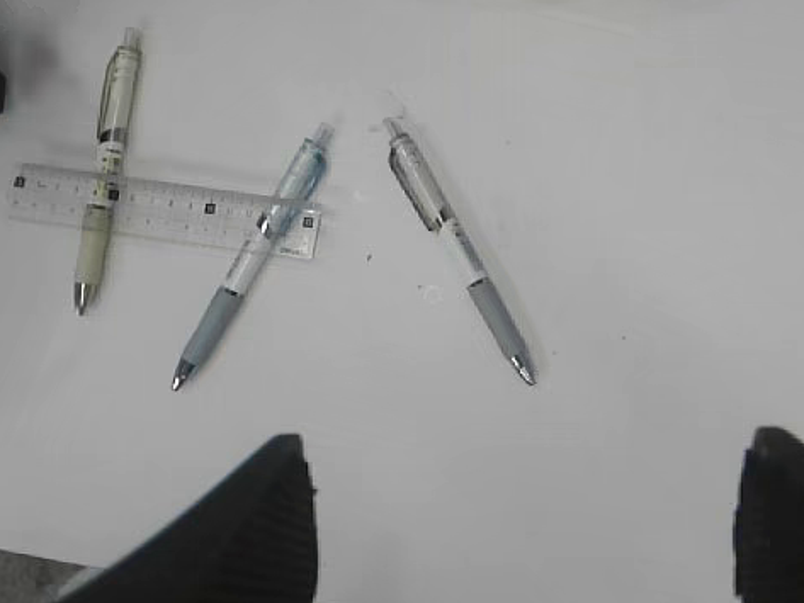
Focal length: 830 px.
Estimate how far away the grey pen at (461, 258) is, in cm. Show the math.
Actual size ≈ 15.1 cm
Edge pixels: (384, 120), (531, 384)
Apparent size = √((531 - 384)² + (384 - 120)²) = 302 px
Depth = focal length · actual size / apparent size = 830 · 15.1 / 302 = 41.5 cm
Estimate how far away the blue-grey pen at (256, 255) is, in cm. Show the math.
Actual size ≈ 14.8 cm
Edge pixels: (181, 386), (331, 127)
Apparent size = √((331 - 181)² + (386 - 127)²) = 299 px
Depth = focal length · actual size / apparent size = 830 · 14.8 / 299 = 41.1 cm
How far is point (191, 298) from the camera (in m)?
0.421
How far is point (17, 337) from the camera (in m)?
0.429
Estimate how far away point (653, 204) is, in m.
0.403
